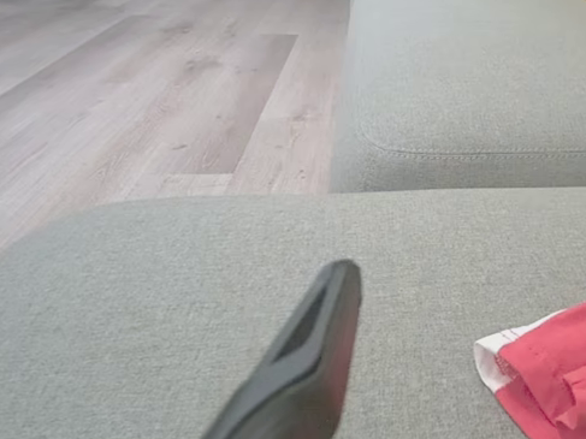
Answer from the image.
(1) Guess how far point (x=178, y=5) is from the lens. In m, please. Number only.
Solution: 2.935
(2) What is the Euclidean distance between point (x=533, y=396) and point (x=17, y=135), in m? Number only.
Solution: 1.599
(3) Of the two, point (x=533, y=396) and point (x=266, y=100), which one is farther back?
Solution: point (x=266, y=100)
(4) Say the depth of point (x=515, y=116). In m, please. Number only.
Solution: 0.627
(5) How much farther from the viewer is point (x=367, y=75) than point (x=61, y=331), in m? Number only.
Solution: 0.454
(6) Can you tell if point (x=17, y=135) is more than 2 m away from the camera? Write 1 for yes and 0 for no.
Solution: 0
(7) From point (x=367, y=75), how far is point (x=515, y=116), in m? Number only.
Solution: 0.251
